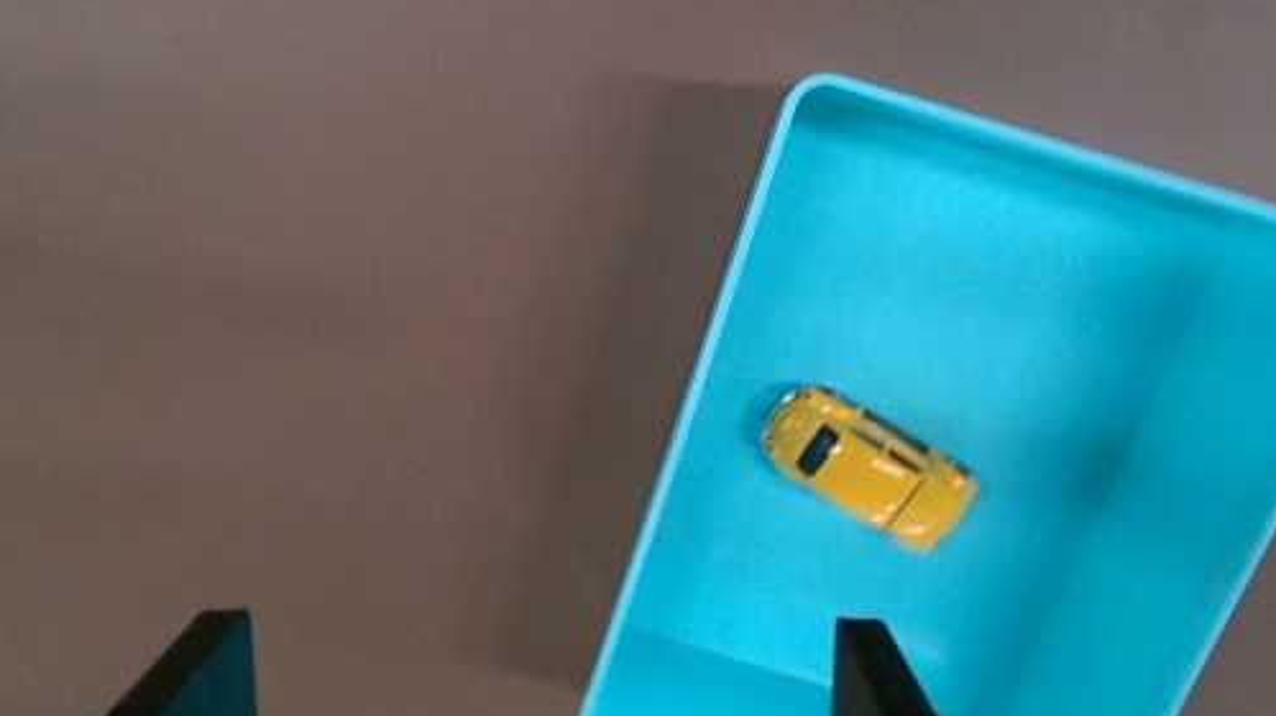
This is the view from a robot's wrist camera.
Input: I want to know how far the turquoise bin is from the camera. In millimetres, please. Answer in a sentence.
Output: The turquoise bin appears at a camera distance of 476 mm.
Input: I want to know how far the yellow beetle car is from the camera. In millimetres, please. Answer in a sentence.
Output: The yellow beetle car appears at a camera distance of 467 mm.
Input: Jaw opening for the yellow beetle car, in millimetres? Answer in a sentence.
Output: The real width of the yellow beetle car is roughly 45 mm.
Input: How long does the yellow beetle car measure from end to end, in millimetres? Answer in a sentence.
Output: Taking its longest dimension, the yellow beetle car measures about 102 mm.
